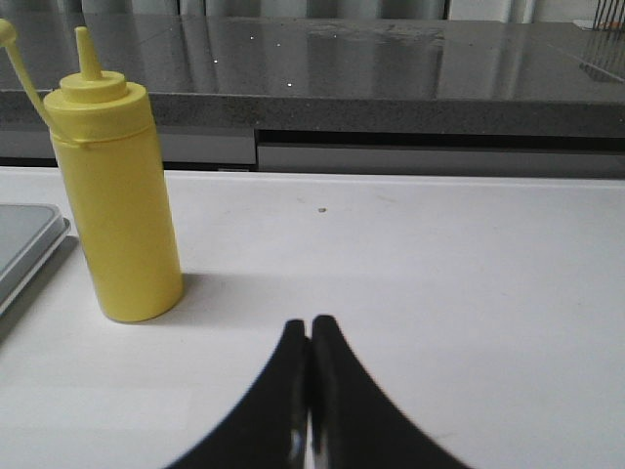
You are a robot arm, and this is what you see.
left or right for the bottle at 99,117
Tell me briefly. Horizontally, the bottle at 99,117 is offset from the gripper to the left.
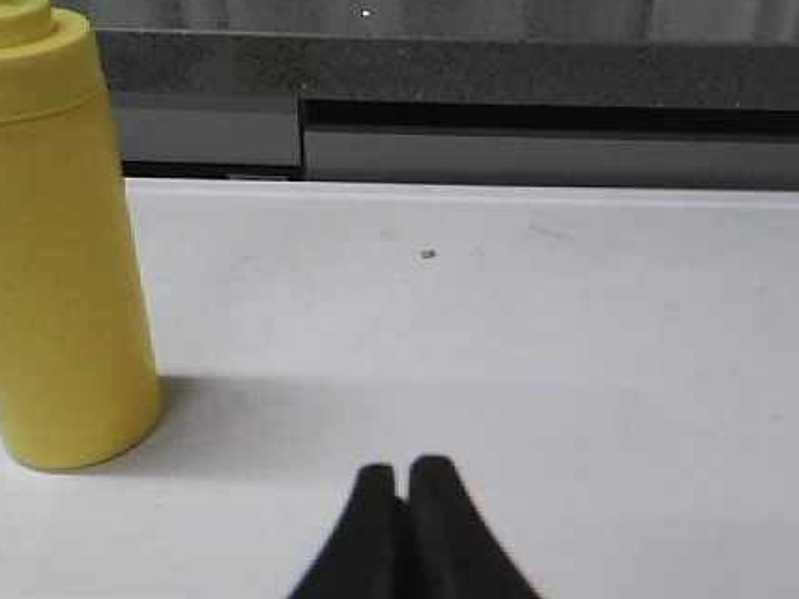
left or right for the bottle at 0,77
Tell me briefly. Horizontally, the bottle at 0,77 is offset from the gripper to the left.
